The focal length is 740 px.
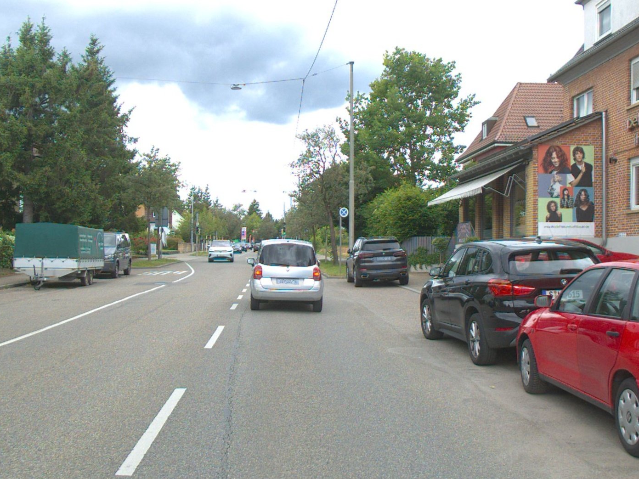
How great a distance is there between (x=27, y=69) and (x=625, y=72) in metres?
31.8

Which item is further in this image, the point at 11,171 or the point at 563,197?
the point at 11,171

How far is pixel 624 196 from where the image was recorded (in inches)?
975

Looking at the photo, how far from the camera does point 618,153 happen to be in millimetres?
25191

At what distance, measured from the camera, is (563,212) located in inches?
1027

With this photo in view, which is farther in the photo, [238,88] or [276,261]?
[238,88]

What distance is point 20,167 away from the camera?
149ft

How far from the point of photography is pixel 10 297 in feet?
65.8

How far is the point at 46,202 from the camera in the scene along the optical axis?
138ft

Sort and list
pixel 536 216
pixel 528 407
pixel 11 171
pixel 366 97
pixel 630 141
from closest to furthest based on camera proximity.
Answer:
pixel 528 407, pixel 630 141, pixel 536 216, pixel 11 171, pixel 366 97

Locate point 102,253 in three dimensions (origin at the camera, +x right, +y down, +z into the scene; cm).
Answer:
(-838, 52, 2847)

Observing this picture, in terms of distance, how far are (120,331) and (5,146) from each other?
98.5ft

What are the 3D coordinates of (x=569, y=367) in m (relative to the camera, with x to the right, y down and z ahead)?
(2.38, 1.16, 7.12)

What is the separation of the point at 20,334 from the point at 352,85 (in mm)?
29408

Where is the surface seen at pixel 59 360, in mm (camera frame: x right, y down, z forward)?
(-3307, 1467, 9383)

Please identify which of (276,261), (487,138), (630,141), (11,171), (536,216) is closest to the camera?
(276,261)

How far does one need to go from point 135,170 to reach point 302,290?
35102mm

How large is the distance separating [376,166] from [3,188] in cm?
2185

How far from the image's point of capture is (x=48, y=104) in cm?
4622

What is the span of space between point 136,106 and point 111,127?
3.12 m

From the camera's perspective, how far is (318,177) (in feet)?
138

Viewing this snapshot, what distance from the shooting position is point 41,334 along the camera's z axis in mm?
12072
